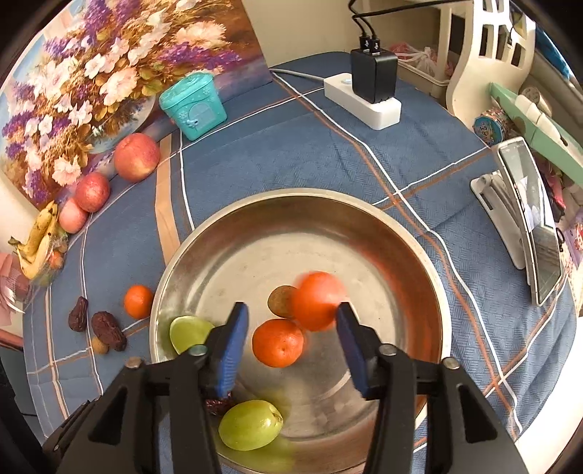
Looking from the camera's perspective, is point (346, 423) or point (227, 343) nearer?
point (227, 343)

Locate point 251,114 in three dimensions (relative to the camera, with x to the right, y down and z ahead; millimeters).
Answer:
(-57, -198, 280)

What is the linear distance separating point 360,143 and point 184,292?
0.230m

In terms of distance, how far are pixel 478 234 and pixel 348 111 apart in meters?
0.219

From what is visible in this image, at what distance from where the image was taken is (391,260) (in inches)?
6.18

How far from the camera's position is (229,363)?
0.257 ft

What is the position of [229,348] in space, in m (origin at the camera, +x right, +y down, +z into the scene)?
(-0.024, 0.039, 0.081)

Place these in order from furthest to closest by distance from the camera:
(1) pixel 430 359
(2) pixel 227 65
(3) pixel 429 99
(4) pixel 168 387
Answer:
(2) pixel 227 65 → (3) pixel 429 99 → (1) pixel 430 359 → (4) pixel 168 387

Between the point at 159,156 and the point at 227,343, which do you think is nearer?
the point at 227,343

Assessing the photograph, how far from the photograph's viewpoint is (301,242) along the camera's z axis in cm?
19.0

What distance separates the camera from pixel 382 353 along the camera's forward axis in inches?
2.85

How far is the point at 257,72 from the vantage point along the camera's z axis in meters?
0.294

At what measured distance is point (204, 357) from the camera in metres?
0.072

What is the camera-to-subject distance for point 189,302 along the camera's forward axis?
0.603ft

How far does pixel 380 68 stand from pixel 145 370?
29.5cm

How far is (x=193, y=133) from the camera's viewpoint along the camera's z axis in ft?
0.907

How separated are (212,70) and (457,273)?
432mm

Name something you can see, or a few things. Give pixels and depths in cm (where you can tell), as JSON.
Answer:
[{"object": "stand", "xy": [499, 220]}, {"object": "power strip", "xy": [378, 115], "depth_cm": 21.1}, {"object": "small brown fruit", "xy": [281, 301], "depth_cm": 15.6}, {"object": "steel plate", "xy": [255, 218], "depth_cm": 18.8}]
